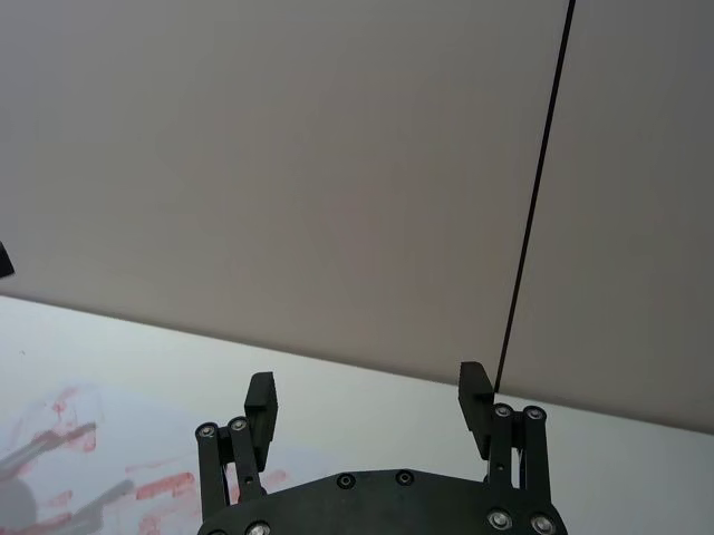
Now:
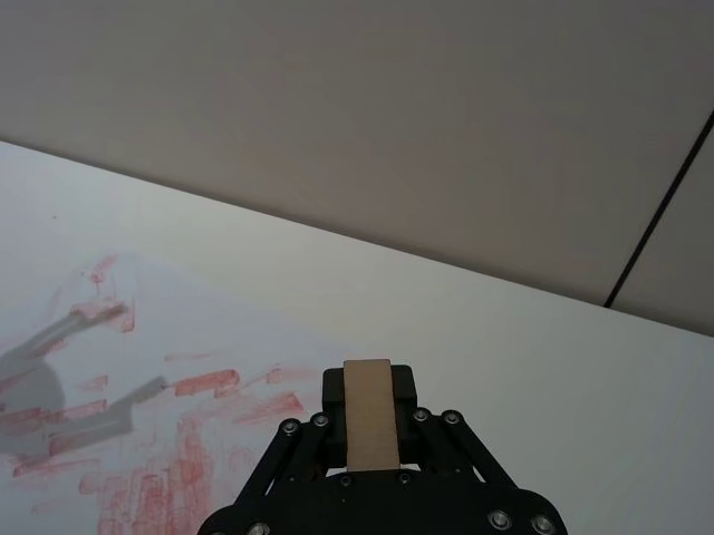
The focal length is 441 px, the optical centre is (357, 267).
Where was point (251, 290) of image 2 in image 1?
[202, 403]
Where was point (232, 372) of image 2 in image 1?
[187, 474]
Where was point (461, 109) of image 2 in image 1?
[358, 252]
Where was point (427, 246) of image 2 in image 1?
[347, 356]
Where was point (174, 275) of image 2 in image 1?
[132, 398]
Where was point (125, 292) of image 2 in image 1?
[87, 416]
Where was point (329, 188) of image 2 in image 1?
[265, 315]
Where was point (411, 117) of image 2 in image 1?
[324, 259]
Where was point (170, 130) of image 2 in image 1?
[127, 276]
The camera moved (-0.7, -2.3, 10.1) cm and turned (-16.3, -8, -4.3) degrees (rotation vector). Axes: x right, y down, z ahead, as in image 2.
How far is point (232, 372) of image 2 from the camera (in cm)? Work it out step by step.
Same point in image 1: (187, 474)
Lens distortion: small
With the camera's turn undone = (187, 474) rotated by (16.3, 8, 4.3) degrees = (256, 321)
Parallax in y = 321 - 372 = -51 px
Pixels from centre = 321 - 267 = 54 px
Depth = (focal length * move down - pixels from centre * move ahead) / parallax = (441 * (-2.3) - 54 * 10.1) / (-51) = (-1014.3 - 545.4) / (-51) = -1559.7 / (-51) = 30.6 cm
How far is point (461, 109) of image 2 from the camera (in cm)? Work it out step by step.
Same point in image 1: (358, 252)
Lens distortion: small
With the camera's turn undone = (358, 252) rotated by (16.3, 8, 4.3) degrees = (428, 123)
Parallax in x = 428 - 461 = -33 px
Pixels from centre = 428 - 357 = 71 px
Depth = (focal length * move right - pixels from centre * move ahead) / parallax = (441 * (-0.7) - 71 * 10.1) / (-33) = (-308.7 - 717.1) / (-33) = -1025.8 / (-33) = 31.1 cm
